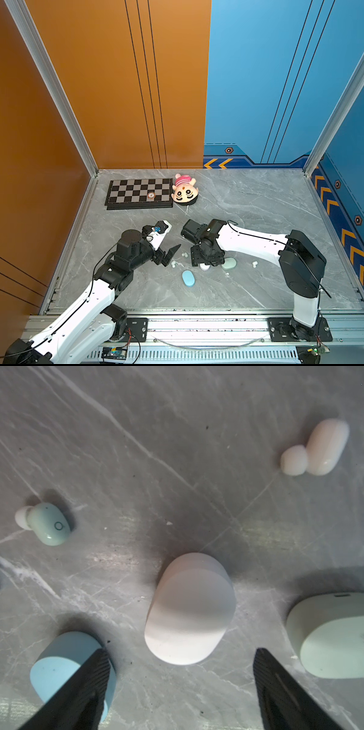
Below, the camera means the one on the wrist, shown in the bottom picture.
### How far left or right should I steer the arm to line up with the pale green case at (353, 636)? Use millimeters. Answer in JSON. Count right as positive.
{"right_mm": 87}

### How far left or right should I steer the arm to line up with the white case at (189, 609)? Use millimeters. Answer in JSON. Positive means right.
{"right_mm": 5}

### How far left or right should I steer the arm to line up with the white earbud at (315, 448)? Use millimeters. Answer in JSON. Count right as positive.
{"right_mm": 60}

### In the wrist camera's image, what's the vertical gap between the white earbud at (315, 448) and the gripper's pointing direction? Use millimeters. Answer in JSON. Count down as positive.
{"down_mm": -81}

### What's the camera depth reading for the white earbud at (315, 448)? Use millimeters. Answer in JSON.
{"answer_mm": 89}

